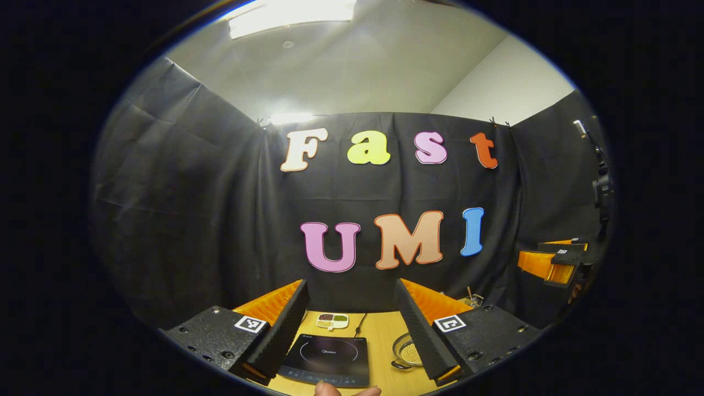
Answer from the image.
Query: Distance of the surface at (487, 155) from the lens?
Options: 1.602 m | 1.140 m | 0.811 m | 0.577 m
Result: 0.811 m
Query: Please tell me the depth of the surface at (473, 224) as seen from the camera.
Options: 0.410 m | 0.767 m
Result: 0.767 m
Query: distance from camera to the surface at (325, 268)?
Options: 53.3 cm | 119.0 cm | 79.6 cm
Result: 79.6 cm
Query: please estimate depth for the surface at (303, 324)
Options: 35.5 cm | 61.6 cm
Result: 61.6 cm
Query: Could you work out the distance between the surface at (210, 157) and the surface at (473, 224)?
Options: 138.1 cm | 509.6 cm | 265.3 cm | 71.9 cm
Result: 138.1 cm
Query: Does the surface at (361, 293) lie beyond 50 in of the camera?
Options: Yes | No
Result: No
